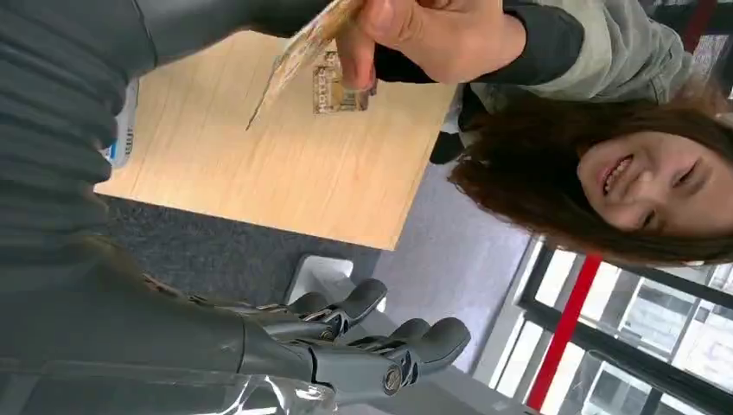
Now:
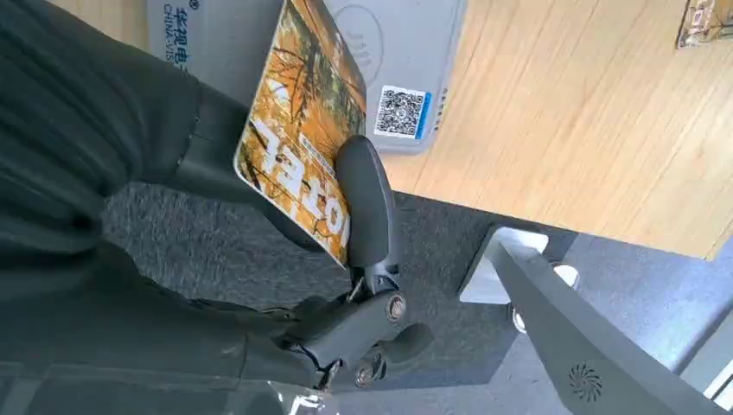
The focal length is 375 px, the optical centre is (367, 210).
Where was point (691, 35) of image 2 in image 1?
[321, 107]
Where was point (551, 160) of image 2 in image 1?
[241, 178]
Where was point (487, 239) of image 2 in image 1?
[298, 268]
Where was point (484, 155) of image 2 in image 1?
[186, 173]
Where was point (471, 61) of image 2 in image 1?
[163, 113]
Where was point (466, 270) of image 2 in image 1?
[283, 298]
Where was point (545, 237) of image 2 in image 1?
[351, 263]
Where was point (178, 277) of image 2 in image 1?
out of view
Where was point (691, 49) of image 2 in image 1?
[325, 115]
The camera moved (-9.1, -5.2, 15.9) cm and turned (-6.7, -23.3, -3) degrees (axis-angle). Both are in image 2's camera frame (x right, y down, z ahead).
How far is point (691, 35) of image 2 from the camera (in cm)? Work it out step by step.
Same point in image 1: (321, 107)
Lens distortion: small
Without the rotation = (321, 107) rotated by (6.7, 23.3, 3) degrees = (485, 54)
Parallax in x = 485 - 691 = -206 px
Pixels from centre = 485 - 367 = 118 px
Depth = (focal length * move right - pixels from centre * move ahead) / parallax = (375 * (-9.1) - 118 * 15.9) / (-206) = (-3412.5 - 1876.2) / (-206) = -5288.7 / (-206) = 25.7 cm
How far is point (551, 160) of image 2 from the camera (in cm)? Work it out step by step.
Same point in image 1: (241, 178)
Lens distortion: small
Without the rotation = (241, 178) rotated by (6.7, 23.3, 3) degrees = (400, 133)
Parallax in x = 400 - 551 = -151 px
Pixels from centre = 400 - 367 = 33 px
Depth = (focal length * move right - pixels from centre * move ahead) / parallax = (375 * (-9.1) - 33 * 15.9) / (-151) = (-3412.5 - 524.7) / (-151) = -3937.2 / (-151) = 26.1 cm
